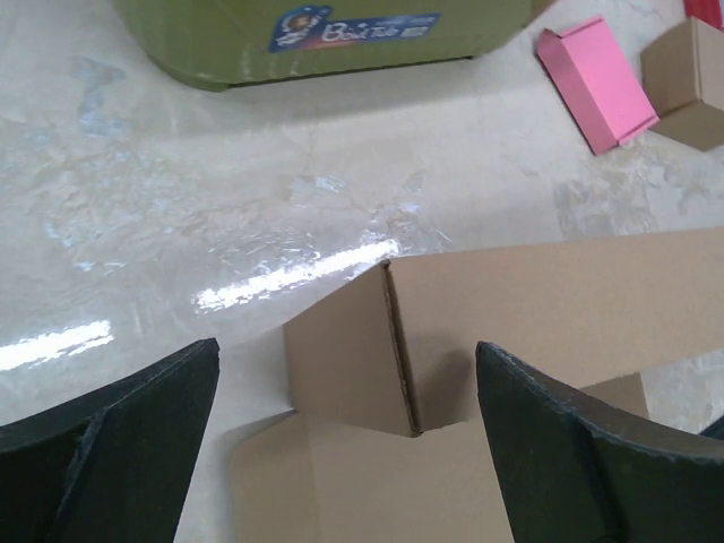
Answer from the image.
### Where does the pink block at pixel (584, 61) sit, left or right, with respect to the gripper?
Confirmed: right.

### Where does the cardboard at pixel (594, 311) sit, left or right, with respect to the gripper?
Confirmed: right.

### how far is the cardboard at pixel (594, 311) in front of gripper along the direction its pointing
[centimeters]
That'd be 3.0 cm.

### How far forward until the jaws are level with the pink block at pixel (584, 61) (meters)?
Still 0.375 m.

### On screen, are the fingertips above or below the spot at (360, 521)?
In the picture, the fingertips are above the spot at (360, 521).

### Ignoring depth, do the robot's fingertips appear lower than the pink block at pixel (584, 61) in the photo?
Yes.

